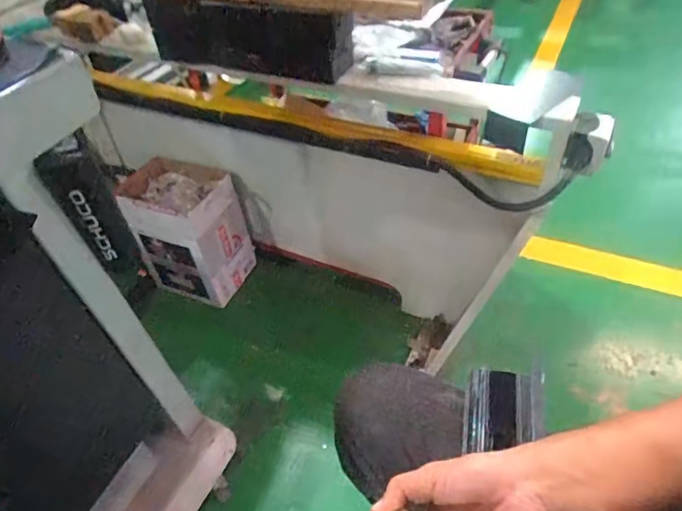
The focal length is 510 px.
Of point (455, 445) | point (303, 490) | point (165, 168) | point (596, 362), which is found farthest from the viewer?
point (165, 168)

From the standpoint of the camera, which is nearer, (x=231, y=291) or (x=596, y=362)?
(x=596, y=362)

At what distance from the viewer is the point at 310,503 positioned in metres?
1.207

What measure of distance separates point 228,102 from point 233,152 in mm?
215

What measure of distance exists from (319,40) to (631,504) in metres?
0.895

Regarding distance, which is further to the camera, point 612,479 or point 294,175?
point 294,175

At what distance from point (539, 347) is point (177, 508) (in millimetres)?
1002

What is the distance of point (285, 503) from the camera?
3.923 feet

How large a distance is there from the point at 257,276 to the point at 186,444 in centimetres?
67.5

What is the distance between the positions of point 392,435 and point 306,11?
826mm

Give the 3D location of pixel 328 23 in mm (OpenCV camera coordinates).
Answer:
(-23, -437, 969)

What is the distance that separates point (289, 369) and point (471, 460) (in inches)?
41.26

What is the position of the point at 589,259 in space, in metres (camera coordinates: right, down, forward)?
(0.778, 0.011, 1.608)

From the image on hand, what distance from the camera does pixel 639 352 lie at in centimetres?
139.0

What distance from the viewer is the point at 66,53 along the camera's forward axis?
4.816 feet

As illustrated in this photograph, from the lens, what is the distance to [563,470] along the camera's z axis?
0.391 meters

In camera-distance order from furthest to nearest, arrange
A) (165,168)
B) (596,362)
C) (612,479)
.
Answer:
(165,168) → (596,362) → (612,479)

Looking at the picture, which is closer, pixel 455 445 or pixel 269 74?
pixel 455 445

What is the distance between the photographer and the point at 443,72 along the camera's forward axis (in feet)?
3.384

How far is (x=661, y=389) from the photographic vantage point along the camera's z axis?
132.3 centimetres

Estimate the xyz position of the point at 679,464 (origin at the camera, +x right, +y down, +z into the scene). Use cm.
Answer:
(24.3, 15.0, 37.0)

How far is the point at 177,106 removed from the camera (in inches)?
54.31

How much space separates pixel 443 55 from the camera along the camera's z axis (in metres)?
1.078
